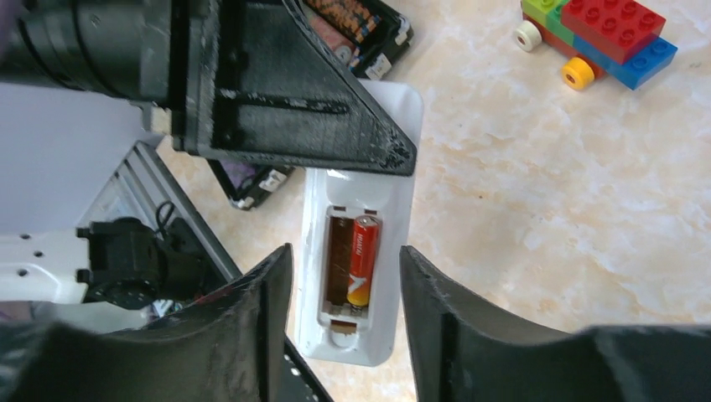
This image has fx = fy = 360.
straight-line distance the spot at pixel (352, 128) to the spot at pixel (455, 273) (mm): 240
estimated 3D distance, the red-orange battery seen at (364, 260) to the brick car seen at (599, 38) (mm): 265
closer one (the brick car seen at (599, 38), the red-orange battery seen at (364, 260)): red-orange battery
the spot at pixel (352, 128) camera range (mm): 142
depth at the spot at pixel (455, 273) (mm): 341
